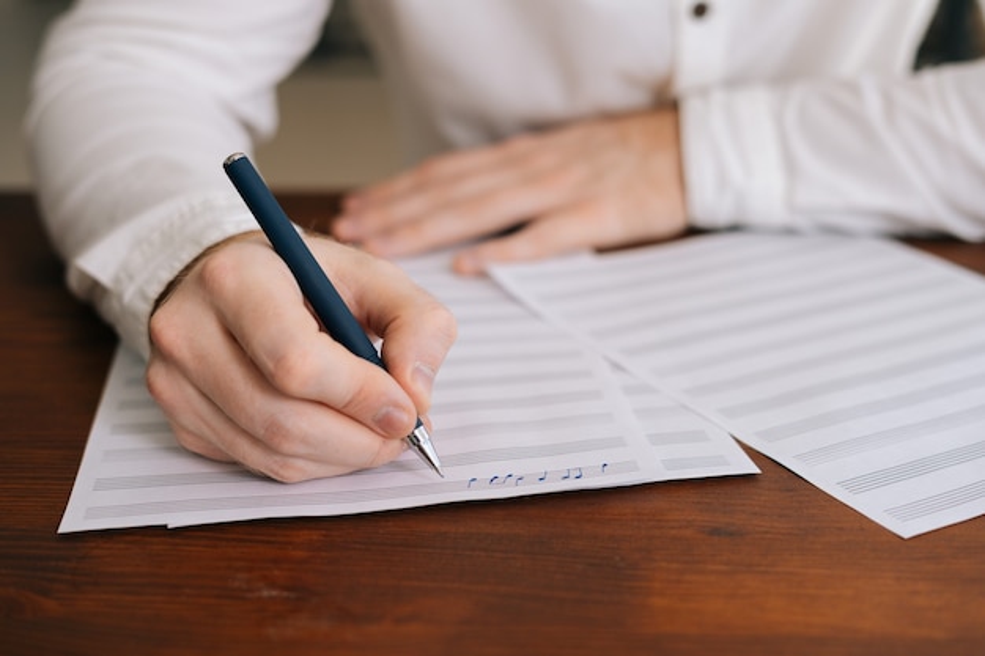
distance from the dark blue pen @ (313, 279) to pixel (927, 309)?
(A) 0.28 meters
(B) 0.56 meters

A

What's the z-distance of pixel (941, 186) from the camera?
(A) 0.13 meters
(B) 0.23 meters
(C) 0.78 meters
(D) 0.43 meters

C

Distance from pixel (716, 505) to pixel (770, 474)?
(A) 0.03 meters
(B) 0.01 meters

A

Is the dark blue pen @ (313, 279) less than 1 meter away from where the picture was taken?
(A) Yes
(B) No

A

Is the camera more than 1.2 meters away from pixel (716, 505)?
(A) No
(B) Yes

A

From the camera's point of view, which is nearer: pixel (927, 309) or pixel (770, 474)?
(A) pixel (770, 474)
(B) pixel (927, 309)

A

